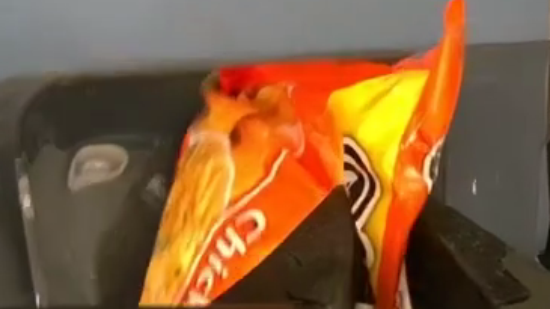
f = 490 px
Prompt: What distance lies between the orange Maruchan packet at (386,101) and the tips of the gripper?
Response: about 0.026 m

